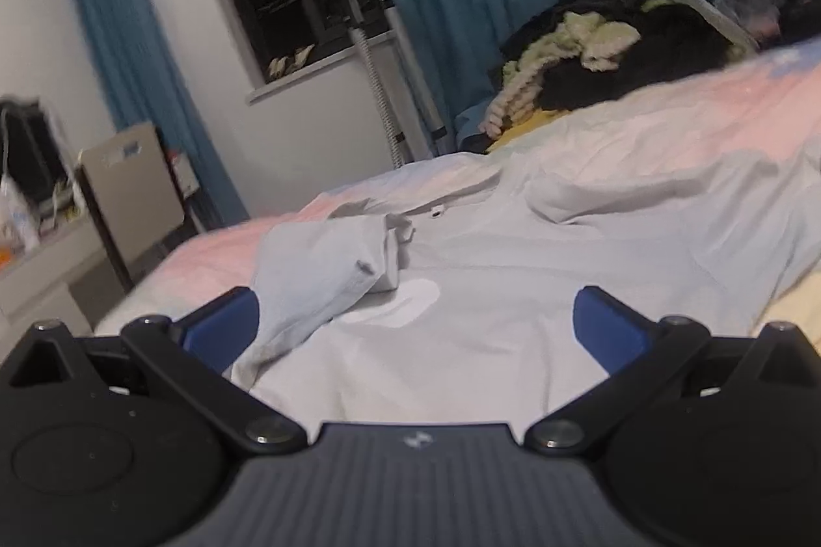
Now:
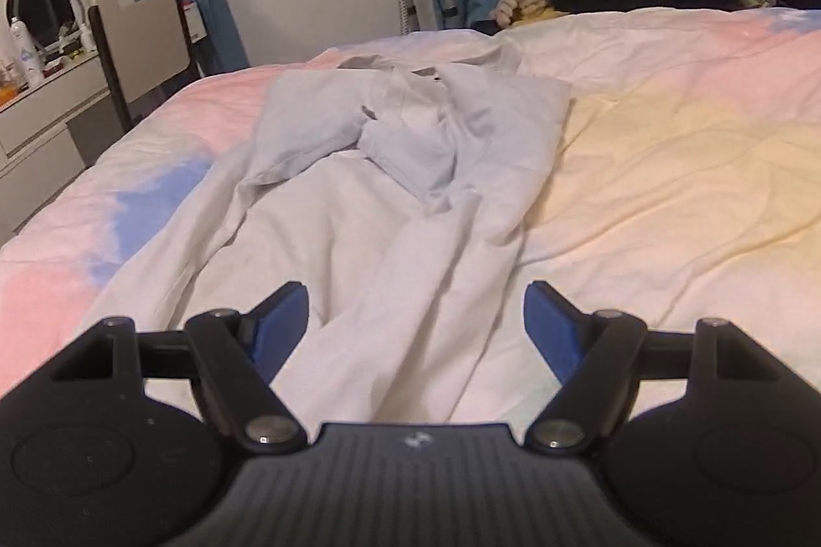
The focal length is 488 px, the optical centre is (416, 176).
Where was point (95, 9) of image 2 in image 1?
[81, 169]
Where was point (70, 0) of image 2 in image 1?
[61, 158]
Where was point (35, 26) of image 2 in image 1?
[29, 183]
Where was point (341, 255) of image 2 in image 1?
hidden
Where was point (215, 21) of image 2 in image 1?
[206, 171]
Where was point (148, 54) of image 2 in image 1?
[142, 211]
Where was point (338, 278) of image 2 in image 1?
hidden
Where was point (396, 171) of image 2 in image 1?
[405, 333]
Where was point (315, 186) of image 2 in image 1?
[318, 359]
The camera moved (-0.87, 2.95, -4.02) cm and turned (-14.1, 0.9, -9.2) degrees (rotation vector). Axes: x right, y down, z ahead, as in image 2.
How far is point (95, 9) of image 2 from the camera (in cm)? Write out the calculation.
In image 1: (81, 169)
Lens distortion: too large to triangulate
Estimated depth ≈ 103.1 cm
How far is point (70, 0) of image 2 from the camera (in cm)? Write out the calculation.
In image 1: (61, 158)
Lens distortion: too large to triangulate
Estimated depth ≈ 145.3 cm
